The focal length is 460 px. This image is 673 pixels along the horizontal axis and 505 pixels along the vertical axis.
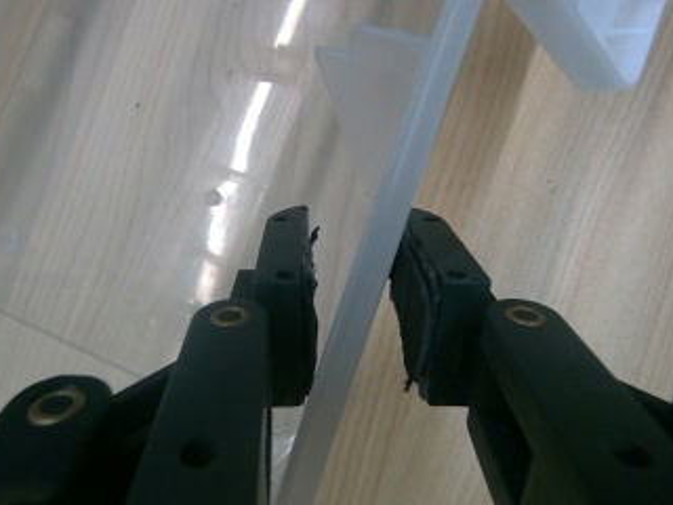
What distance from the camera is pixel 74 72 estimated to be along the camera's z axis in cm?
18.6

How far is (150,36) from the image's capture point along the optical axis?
18.3 cm

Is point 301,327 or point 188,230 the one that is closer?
point 301,327

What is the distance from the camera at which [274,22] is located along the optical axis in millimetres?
176

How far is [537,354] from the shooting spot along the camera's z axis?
0.066m

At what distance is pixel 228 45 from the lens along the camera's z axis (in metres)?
0.178

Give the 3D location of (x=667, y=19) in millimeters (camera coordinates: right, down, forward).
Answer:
(112, -79, 158)

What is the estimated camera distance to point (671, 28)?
157 millimetres

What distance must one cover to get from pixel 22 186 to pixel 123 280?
0.205ft

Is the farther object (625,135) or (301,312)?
(625,135)

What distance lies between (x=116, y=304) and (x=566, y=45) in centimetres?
16.5

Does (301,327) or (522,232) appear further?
(522,232)

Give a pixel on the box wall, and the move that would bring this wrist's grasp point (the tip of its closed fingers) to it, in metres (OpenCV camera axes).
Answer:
(421, 116), offset (0.009, -0.026, -0.031)

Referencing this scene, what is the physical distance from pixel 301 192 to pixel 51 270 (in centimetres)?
10.5

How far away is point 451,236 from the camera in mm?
92

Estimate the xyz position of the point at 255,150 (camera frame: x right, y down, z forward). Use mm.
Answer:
(-31, -39, 172)

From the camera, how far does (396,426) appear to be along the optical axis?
0.503ft
